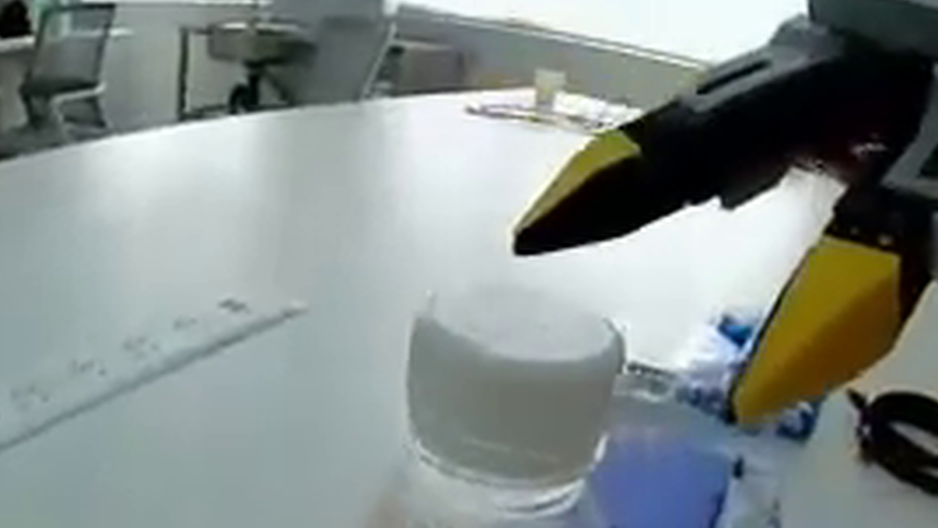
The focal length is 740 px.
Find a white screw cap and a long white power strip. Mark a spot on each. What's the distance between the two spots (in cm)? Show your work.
White screw cap: pixel (516, 372), depth ≈ 9.9 cm
Long white power strip: pixel (64, 389), depth ≈ 37.0 cm
Offset in the image plane ≈ 24.7 cm
Depth offset = 37.0 - 9.9 = 27.1 cm
Straight-line distance = sqrt(offset in the image plane^2 + depth offset^2) = sqrt(24.7^2 + 27.1^2) = 36.7 cm
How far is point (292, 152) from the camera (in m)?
0.93
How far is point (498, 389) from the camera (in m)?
0.10
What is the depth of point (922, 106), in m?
0.19
